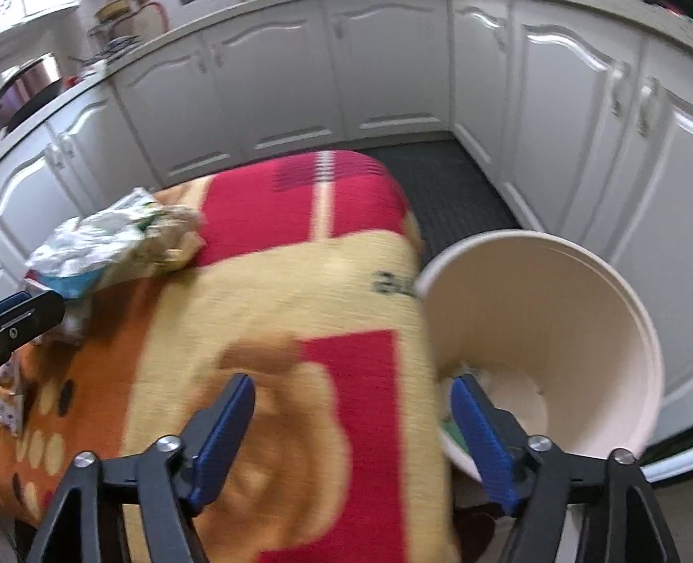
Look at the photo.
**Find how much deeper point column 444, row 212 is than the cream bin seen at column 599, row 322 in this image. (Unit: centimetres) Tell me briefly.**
Around 70.5 centimetres deeper.

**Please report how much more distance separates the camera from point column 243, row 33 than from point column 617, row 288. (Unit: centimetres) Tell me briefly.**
I'd say 60.7 centimetres.

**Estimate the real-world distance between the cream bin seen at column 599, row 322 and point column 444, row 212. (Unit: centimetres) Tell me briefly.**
That's roughly 75.4 centimetres.

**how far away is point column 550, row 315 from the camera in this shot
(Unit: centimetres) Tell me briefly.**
I'd estimate 33.6 centimetres.

